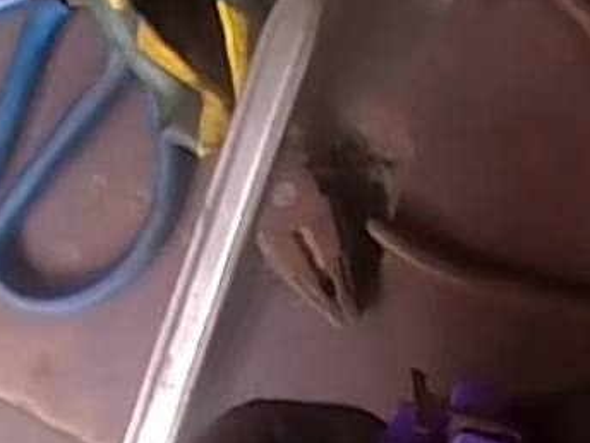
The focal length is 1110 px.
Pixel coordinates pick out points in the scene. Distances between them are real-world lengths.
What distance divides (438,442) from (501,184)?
0.448 feet

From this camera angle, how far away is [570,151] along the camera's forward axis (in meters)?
0.369

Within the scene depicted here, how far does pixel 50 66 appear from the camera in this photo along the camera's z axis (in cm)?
40.5

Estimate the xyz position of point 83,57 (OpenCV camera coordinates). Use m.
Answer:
(-0.076, -0.059, 0.405)

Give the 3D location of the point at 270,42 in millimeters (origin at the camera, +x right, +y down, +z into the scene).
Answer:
(-8, -59, 365)

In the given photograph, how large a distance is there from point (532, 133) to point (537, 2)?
1.72 inches

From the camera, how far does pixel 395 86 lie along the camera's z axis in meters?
0.386

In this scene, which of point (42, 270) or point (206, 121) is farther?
point (42, 270)

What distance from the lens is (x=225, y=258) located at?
0.374m

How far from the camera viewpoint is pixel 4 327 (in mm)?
413

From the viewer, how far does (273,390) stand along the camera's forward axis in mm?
389

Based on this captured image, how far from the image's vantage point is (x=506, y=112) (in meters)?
0.374

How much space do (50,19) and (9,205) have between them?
68 mm

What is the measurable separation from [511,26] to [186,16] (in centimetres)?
11.2

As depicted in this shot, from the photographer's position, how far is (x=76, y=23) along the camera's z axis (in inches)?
15.92

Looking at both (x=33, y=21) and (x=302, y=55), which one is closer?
(x=302, y=55)

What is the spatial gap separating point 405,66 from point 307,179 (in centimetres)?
5.3

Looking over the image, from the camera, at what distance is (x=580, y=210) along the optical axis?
369mm

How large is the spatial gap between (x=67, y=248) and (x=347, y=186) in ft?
0.345

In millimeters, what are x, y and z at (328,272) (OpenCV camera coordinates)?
(11, 17, 377)

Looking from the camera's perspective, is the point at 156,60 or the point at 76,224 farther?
the point at 76,224
